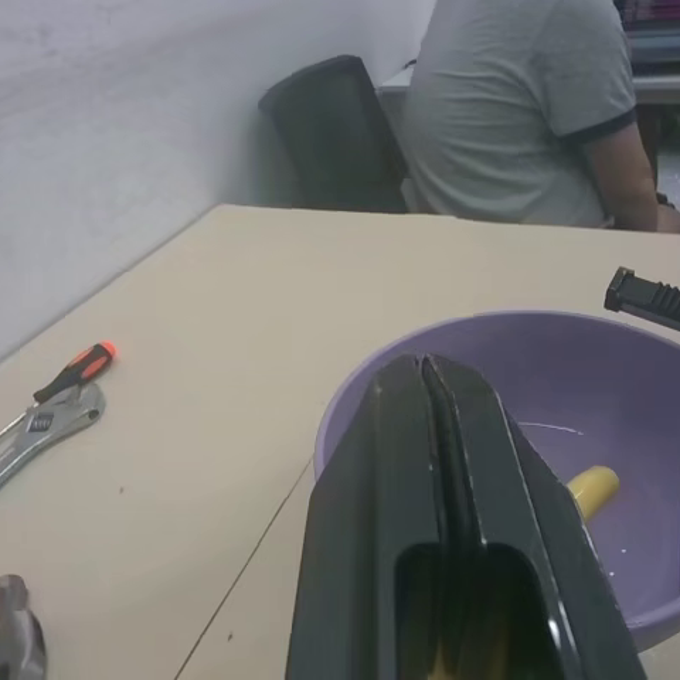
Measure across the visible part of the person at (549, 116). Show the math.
Actual size ≈ 36.1 cm
Opposite edges: (404, 116), (636, 116)
Size in pixels = 636 - 404 = 232 px
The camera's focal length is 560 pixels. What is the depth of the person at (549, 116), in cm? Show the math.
Distance from the camera = focal length · actual size / size in pixels = 560 · 36.1 / 232 = 87.1 cm
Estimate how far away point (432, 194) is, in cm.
95.8
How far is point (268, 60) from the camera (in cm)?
83.8
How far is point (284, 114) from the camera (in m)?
0.86
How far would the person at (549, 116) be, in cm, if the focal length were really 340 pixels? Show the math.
Distance from the camera = focal length · actual size / size in pixels = 340 · 36.1 / 232 = 52.9 cm
